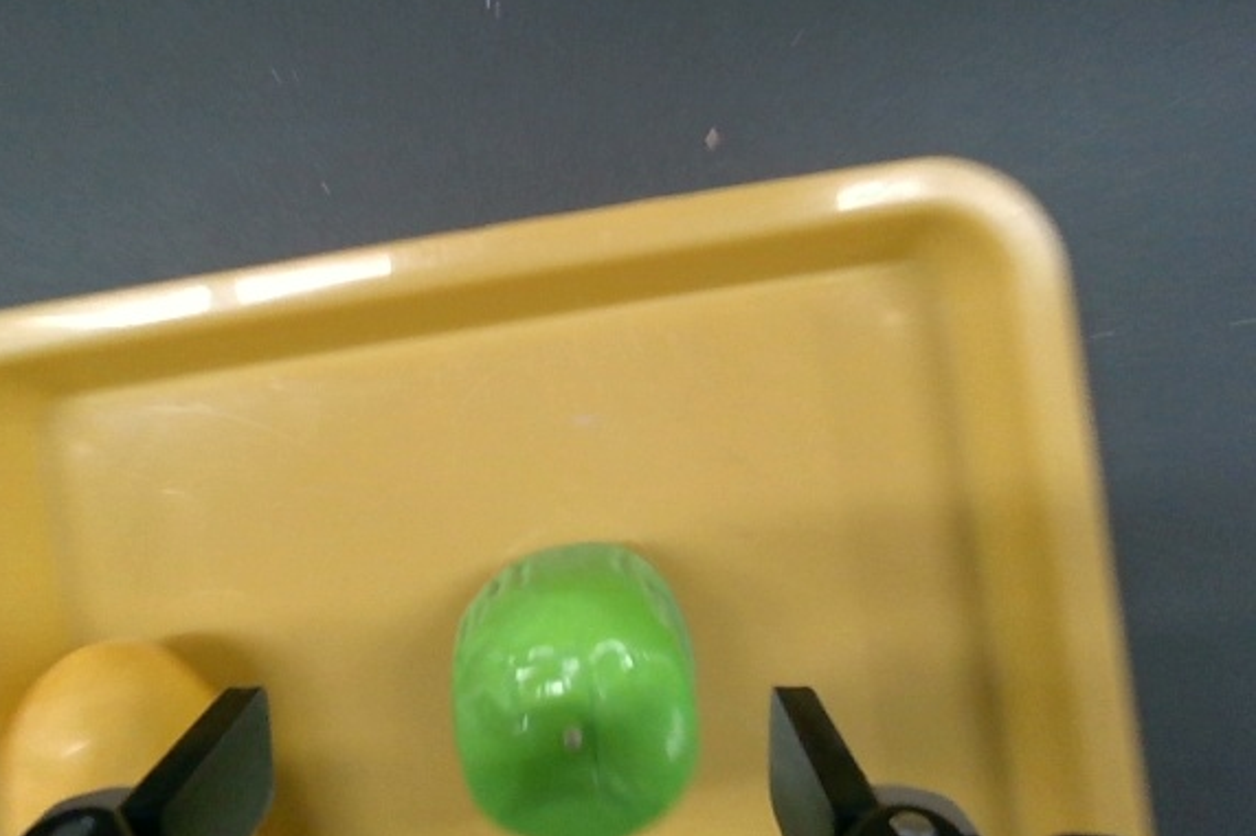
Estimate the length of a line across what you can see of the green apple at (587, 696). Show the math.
Actual size ~ 5.5 cm
Endpoints: (453, 696), (694, 696)
Size in the image = 694 - 453 = 241 px
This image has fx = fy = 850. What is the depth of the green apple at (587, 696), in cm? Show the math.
Distance from the camera = focal length * actual size / size in the image = 850 * 5.5 / 241 = 19.4 cm
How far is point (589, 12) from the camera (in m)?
0.26
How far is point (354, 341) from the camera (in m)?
0.26
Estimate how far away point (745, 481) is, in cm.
26.0
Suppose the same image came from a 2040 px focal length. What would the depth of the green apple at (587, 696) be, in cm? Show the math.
Distance from the camera = focal length * actual size / size in the image = 2040 * 5.5 / 241 = 46.6 cm
